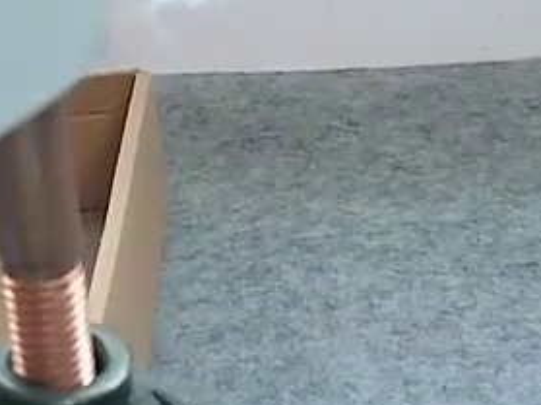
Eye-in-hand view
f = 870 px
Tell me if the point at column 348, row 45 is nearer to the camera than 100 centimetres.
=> Yes
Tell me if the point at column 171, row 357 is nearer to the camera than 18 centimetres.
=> No
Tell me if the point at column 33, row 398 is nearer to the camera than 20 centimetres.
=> Yes
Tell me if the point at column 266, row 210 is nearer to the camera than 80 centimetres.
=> Yes
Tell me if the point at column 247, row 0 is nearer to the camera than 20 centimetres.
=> No
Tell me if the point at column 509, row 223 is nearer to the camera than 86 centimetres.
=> Yes
